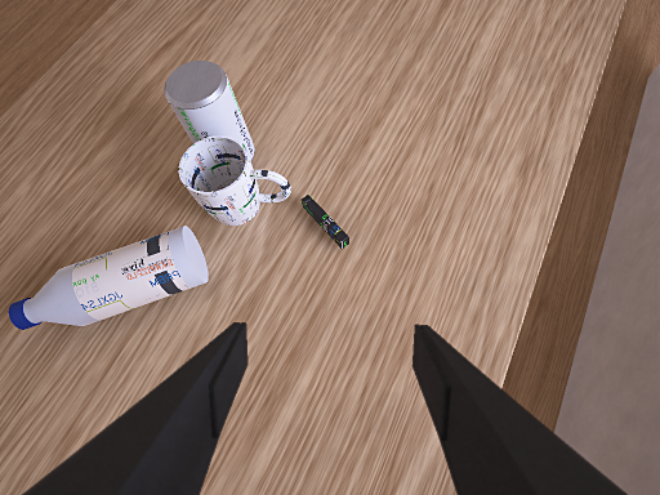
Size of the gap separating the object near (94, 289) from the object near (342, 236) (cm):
12.6
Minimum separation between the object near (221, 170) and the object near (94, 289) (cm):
2.6
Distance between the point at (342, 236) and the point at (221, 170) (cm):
16.6
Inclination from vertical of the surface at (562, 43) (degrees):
90
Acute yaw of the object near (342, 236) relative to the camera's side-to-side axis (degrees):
51
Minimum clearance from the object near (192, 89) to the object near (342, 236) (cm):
9.5
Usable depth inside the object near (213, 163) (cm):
7.8
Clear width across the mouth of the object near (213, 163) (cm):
6.8
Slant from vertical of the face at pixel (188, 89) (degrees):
90
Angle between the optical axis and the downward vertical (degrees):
25
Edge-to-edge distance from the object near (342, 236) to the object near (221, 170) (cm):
1.6
